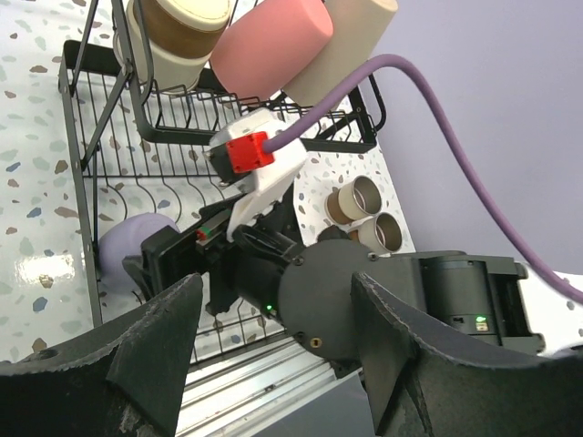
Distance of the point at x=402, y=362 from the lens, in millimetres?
84
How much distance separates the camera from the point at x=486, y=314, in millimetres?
210
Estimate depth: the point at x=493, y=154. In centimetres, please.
72.6
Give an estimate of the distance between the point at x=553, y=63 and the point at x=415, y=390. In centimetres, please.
78.0
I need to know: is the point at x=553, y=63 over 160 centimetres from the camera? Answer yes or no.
no
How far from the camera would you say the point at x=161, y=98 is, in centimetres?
53.8
